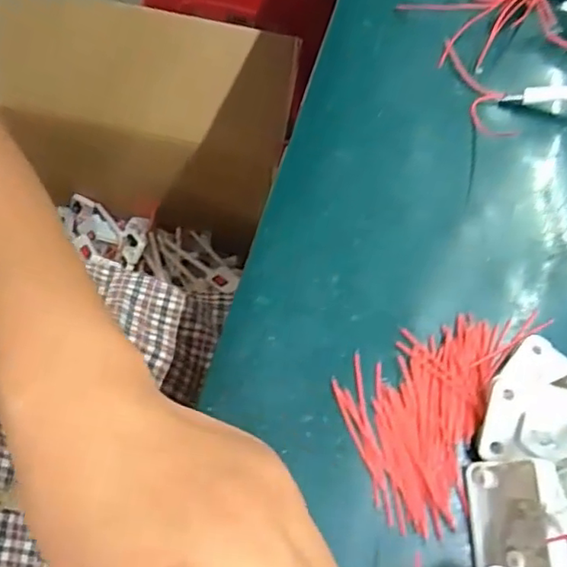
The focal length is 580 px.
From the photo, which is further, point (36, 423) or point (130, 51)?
point (130, 51)

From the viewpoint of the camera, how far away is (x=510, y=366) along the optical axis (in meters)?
0.273

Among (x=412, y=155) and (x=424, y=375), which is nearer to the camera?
(x=424, y=375)

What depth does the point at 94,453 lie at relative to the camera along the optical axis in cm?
17.9

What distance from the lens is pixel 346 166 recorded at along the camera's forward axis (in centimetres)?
33.0

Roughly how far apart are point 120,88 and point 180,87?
0.079m

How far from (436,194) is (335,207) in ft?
0.180

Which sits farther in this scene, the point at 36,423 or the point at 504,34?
the point at 504,34

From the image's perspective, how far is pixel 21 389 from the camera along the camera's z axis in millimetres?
189

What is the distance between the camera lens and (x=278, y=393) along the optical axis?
0.892ft

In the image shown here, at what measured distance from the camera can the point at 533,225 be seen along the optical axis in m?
0.314

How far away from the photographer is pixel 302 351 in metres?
0.281

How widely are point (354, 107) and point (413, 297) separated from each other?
122 mm

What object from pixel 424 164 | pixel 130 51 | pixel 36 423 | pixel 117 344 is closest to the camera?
pixel 36 423

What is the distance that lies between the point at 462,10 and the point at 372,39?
5.5 cm

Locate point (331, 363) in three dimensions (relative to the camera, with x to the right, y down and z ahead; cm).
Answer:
(2.3, 3.8, 27.9)

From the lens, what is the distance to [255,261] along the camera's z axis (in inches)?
11.70

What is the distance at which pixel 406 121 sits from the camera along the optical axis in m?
0.347

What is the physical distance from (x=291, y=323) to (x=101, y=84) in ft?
1.857

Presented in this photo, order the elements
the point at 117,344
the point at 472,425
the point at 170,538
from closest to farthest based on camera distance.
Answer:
1. the point at 170,538
2. the point at 117,344
3. the point at 472,425

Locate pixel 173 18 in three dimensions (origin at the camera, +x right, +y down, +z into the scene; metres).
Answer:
(-0.130, -0.309, 0.691)

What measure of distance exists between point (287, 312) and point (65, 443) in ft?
0.442

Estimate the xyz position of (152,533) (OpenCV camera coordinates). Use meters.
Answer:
(-0.038, 0.072, 0.162)
